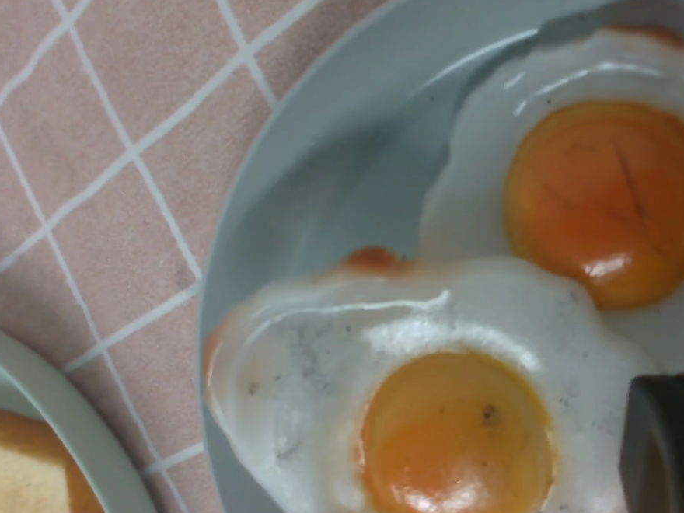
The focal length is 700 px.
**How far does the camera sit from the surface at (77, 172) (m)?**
~0.212 metres

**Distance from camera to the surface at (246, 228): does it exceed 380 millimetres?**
no

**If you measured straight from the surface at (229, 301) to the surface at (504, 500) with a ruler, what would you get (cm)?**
~8.4 centimetres

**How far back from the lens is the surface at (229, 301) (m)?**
~0.173 metres

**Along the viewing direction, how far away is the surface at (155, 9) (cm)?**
~18.3 centimetres

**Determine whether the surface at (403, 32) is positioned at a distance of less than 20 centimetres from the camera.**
yes

